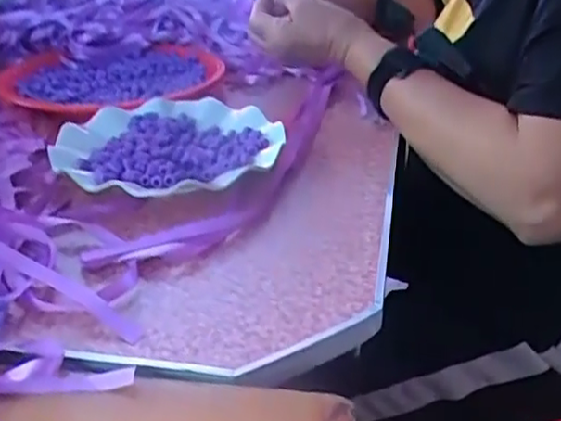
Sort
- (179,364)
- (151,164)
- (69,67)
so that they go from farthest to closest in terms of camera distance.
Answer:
1. (69,67)
2. (151,164)
3. (179,364)

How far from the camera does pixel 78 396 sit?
1.081 feet

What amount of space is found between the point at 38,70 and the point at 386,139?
1.365 feet

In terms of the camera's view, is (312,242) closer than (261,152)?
Yes

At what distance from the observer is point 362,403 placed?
2.156ft

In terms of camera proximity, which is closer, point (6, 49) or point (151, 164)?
point (151, 164)

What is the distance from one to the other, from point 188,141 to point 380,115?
196mm

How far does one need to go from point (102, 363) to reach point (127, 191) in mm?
162

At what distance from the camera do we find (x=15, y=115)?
0.673 m

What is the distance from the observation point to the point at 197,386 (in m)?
0.335

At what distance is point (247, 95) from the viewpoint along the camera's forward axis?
29.74 inches

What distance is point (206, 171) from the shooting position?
52.6 centimetres

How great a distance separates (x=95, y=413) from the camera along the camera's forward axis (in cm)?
32.1

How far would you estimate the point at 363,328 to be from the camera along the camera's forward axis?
0.378 meters

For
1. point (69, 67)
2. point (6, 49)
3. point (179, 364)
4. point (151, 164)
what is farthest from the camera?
point (6, 49)

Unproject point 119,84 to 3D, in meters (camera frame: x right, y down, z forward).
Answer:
(-0.177, -0.138, 0.750)

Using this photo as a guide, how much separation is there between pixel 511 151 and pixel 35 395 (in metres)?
0.384

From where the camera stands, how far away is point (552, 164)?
518 millimetres

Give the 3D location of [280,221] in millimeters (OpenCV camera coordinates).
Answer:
(0, 8, 481)

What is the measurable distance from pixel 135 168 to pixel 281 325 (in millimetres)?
199

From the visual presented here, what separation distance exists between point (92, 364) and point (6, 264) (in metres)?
0.107

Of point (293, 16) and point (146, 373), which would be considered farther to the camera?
point (293, 16)

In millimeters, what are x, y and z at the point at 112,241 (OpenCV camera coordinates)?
(-112, 21, 455)
